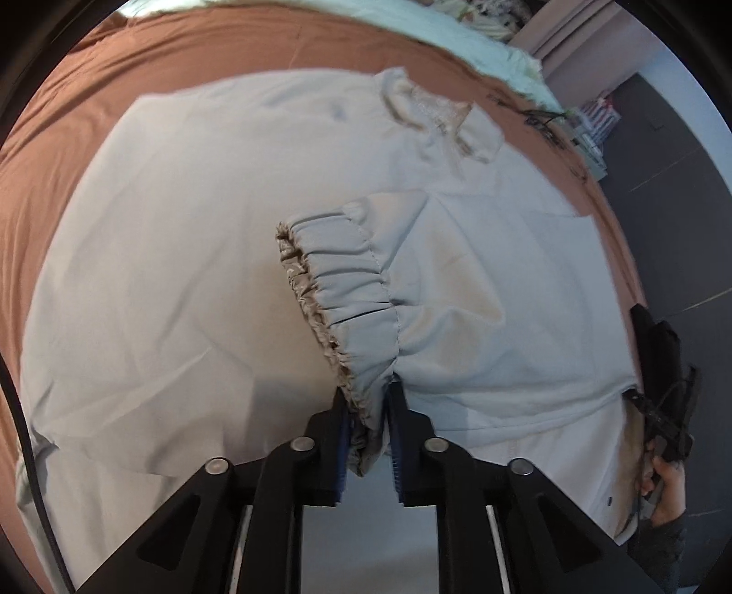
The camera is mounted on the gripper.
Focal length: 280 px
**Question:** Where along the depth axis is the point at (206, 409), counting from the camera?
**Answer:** That's 106 mm.

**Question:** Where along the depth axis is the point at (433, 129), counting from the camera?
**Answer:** That's 252 mm.

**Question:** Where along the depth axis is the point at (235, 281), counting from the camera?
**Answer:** That's 135 mm.

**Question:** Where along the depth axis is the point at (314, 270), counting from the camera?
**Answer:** That's 114 mm.

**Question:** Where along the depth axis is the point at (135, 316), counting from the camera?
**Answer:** That's 105 mm.

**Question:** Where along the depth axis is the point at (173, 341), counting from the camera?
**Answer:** That's 111 mm.

